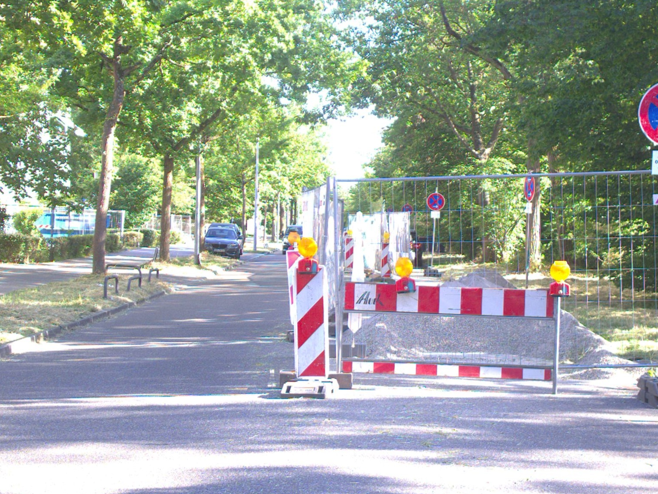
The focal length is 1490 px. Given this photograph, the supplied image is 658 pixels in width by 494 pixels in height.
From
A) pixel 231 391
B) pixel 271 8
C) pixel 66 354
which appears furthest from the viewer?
pixel 271 8

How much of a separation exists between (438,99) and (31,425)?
4811cm

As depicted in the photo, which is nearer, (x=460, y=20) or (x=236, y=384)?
(x=236, y=384)

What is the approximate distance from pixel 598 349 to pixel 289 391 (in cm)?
501

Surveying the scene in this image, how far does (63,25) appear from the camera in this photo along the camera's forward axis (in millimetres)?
24692

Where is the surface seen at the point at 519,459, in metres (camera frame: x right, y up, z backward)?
(1.28, -1.41, -10.01)

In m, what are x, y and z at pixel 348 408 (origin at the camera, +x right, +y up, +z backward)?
(0.17, -1.37, -12.69)

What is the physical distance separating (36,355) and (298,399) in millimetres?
6373

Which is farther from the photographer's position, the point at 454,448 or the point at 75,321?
the point at 75,321

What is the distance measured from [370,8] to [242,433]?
40471 mm

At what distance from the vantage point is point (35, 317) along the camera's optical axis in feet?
74.3

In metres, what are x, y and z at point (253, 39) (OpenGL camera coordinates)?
(-1.94, 5.31, -38.36)

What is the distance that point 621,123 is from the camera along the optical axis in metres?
27.9

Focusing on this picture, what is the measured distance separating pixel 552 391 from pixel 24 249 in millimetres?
37432

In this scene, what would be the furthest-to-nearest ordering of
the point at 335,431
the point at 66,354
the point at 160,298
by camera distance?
1. the point at 160,298
2. the point at 66,354
3. the point at 335,431

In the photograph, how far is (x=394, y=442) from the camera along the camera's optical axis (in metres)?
10.8

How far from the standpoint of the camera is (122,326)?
78.8 feet

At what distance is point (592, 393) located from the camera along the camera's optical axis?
14414 millimetres

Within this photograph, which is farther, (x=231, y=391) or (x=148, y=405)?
(x=231, y=391)

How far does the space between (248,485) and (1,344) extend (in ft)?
34.0

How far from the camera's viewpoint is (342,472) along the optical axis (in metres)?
9.37

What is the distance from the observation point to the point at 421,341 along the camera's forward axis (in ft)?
61.4

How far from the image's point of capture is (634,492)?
28.8 feet
